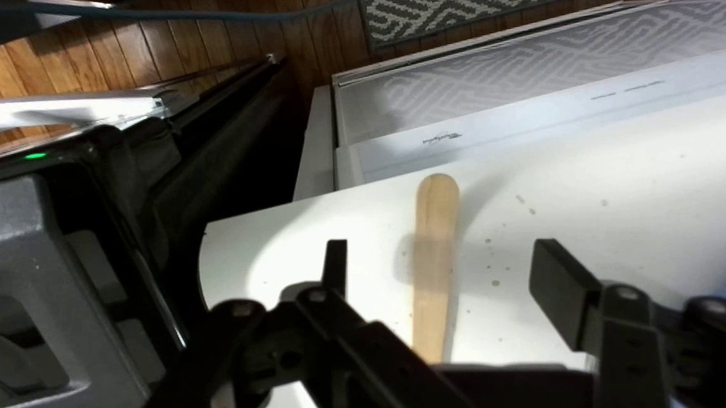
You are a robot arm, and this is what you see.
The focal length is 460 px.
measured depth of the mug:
Not in view.
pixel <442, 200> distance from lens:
18 centimetres.
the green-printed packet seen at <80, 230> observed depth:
Not in view.
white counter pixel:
<617, 206>
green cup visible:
No.
